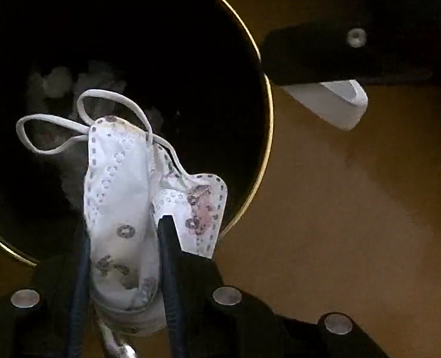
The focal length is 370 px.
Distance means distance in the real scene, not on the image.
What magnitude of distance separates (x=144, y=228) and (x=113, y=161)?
2.8cm

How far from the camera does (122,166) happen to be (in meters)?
0.131

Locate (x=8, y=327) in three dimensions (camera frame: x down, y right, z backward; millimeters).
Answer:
(34, -43, -64)

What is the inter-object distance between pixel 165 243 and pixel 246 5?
0.609 metres

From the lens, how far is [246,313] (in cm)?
8.0

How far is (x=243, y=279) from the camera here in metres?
0.641

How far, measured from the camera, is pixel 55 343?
6.8 cm

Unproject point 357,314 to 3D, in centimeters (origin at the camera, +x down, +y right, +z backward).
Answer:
(31.7, 34.5, -79.0)

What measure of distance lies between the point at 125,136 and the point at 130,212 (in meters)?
0.032

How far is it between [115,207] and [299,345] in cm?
7.7

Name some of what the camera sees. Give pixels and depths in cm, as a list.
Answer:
- crumpled white patterned face mask (126, 193): 12.6 cm

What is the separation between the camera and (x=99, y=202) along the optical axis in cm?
12.2

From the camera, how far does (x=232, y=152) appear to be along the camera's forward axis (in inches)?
14.10

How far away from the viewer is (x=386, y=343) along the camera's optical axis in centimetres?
86.9

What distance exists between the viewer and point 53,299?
0.080 metres

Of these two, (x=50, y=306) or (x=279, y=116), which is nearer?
(x=50, y=306)
